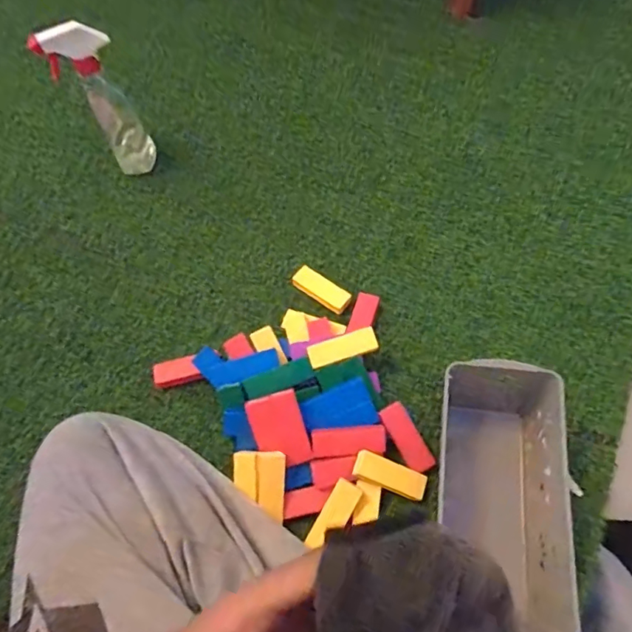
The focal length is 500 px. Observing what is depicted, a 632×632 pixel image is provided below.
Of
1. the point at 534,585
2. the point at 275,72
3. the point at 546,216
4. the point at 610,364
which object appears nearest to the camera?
the point at 534,585

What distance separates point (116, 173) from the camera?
2.881ft

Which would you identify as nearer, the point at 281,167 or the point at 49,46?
the point at 49,46

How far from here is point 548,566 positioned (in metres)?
0.471

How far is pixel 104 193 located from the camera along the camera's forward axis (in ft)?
2.839

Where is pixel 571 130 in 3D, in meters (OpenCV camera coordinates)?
(0.425, -0.307, 0.824)

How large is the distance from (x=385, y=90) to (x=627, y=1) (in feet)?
1.434

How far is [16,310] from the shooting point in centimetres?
75.5

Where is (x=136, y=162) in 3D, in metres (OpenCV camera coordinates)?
(-0.299, -0.256, 0.867)

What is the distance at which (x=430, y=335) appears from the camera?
2.236 ft

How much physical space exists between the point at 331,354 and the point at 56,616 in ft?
1.222

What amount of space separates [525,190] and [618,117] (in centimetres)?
21.2

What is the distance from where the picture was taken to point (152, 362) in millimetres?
698

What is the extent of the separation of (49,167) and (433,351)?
28.68 inches

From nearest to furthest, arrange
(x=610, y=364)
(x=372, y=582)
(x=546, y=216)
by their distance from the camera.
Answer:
(x=372, y=582) < (x=610, y=364) < (x=546, y=216)

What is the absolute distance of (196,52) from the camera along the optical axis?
1008 mm

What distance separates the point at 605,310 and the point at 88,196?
82.4 cm

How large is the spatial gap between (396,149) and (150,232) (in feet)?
1.401

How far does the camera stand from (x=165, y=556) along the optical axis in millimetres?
453

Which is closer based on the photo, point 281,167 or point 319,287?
point 319,287

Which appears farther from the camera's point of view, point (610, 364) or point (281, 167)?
point (281, 167)

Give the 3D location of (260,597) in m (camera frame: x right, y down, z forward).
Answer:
(-0.025, 0.130, 0.224)

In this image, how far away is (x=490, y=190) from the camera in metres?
0.795
